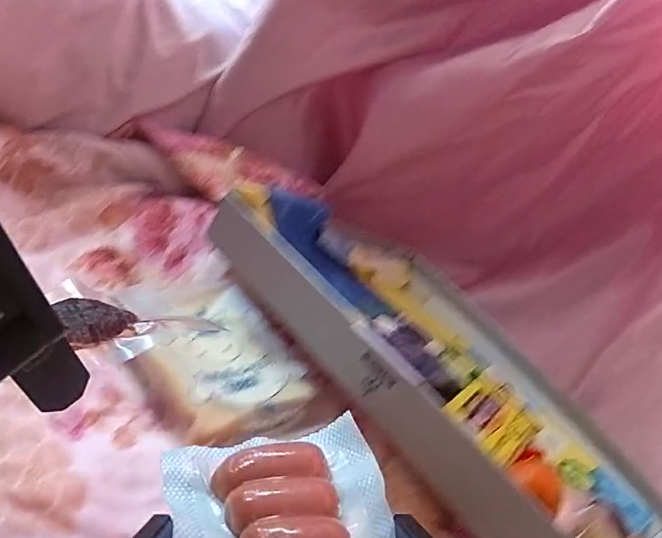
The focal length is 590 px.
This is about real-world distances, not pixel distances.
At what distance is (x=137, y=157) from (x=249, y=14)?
0.799ft

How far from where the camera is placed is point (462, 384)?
35.3 cm

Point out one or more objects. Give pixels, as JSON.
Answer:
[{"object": "meat packet", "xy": [91, 320]}]

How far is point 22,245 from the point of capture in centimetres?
36.6

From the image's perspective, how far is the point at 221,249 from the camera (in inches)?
15.14

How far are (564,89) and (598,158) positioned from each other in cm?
12.4

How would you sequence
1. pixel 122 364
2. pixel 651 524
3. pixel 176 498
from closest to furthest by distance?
pixel 176 498, pixel 122 364, pixel 651 524

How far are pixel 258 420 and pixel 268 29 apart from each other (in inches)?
13.89

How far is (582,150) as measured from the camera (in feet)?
1.981

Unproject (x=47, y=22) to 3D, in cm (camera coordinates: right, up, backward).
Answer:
(-21.4, 20.5, -40.7)

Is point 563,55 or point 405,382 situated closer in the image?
point 405,382

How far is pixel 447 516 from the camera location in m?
0.284

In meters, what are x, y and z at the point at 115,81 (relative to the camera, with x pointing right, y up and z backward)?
(-0.174, 0.164, -0.463)

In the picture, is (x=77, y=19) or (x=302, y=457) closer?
(x=302, y=457)

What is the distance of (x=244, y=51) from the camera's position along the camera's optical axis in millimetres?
500

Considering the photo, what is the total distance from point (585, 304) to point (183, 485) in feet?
1.665

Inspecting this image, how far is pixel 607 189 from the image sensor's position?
62.7 cm

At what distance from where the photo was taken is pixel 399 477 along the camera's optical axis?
0.304 m
